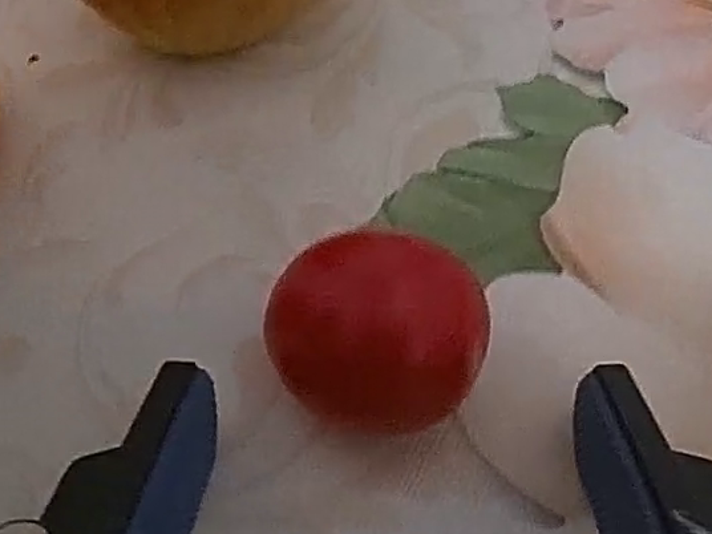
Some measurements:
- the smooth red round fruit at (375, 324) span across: 3.2cm
